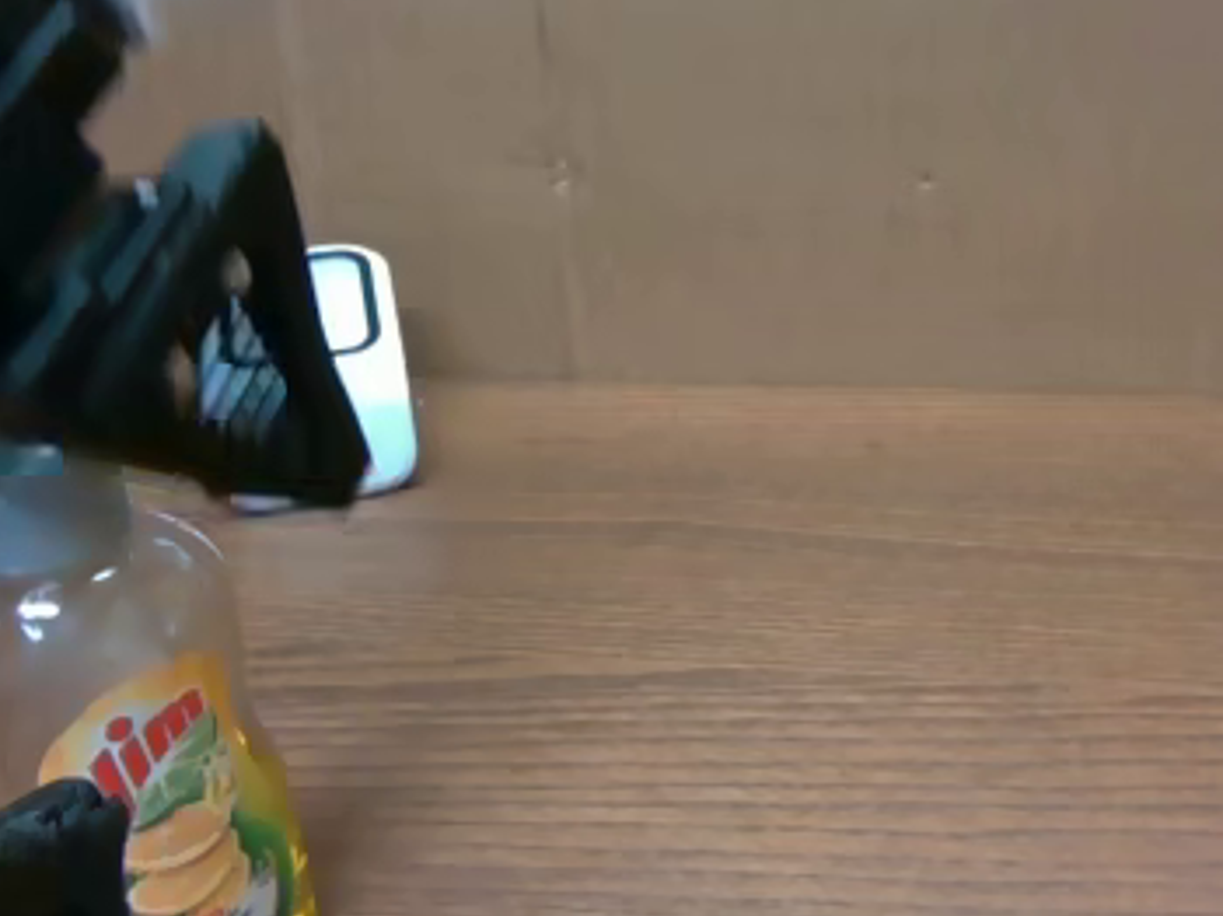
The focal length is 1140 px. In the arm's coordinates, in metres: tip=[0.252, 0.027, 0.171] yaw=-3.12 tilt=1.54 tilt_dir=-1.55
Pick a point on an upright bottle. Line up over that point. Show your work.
Upright bottle: pixel (131, 756)
Going straight down, the gripper lands: below the picture
Offset right in the picture ≈ -0.125 m
Offset up in the picture ≈ 0.110 m
Picture right, in the arm's axes = (cos(yaw), sin(yaw)) = (cos(-3.12), sin(-3.12)) = (-1.000, -0.022)
Picture up, in the arm's axes = (-sin(yaw), cos(yaw)) = (0.022, -1.000)
Move = offset right × picture right + offset up × picture up = -0.125 × (-1.000, -0.022) + 0.110 × (0.022, -1.000) = (0.127, -0.107) m
New position = tip + move = (0.252, 0.027) + (0.127, -0.107) = (0.379, -0.080) m
Distance to move = √(0.127² + (-0.107)²) = 0.166 m
Already lined up (within 0.02 m)? 0.166 ≥ 0.02, so no
